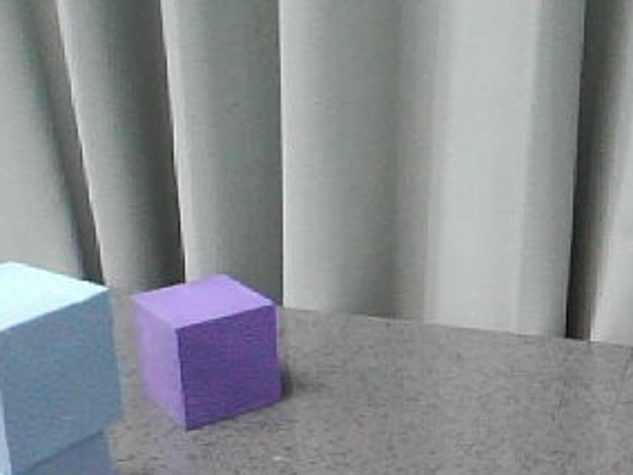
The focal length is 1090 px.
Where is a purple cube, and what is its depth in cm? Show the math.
Pixel: (206, 333)
Opposite edges: (139, 367), (275, 335)
Size in the image = √((275 − 139)² + (367 − 335)²) = 140 px
Actual size ≈ 7.9 cm
Depth = focal length × actual size / size in the image = 1090 × 7.9 / 140 = 61.5 cm
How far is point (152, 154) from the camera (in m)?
0.787
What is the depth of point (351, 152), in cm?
71.1
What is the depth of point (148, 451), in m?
0.568
